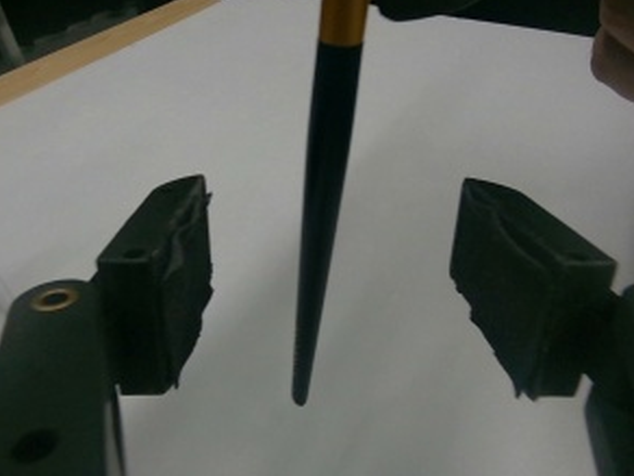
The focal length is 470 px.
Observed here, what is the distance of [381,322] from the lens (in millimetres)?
208

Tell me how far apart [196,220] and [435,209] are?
0.20 metres

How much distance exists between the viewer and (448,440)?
6.73 inches

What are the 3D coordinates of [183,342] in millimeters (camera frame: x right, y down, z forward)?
(-25, 19, 87)

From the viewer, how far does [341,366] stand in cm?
19.2

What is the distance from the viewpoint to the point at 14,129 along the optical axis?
326 mm

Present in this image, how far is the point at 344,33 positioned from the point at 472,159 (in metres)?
0.26

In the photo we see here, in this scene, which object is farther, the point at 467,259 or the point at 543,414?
the point at 543,414

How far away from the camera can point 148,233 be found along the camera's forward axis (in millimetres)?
80

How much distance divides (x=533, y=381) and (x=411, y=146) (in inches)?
9.59

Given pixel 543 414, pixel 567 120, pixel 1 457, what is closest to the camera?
pixel 1 457

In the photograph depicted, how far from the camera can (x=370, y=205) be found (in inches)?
10.48

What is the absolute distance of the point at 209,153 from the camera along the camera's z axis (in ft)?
1.00

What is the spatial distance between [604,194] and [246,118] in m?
0.23

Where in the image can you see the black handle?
[322, 222]

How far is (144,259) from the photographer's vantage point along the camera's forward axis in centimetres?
7.2

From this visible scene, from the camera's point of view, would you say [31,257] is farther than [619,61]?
Yes

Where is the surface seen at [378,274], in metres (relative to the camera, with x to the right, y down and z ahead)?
(0.029, 0.018, 0.228)
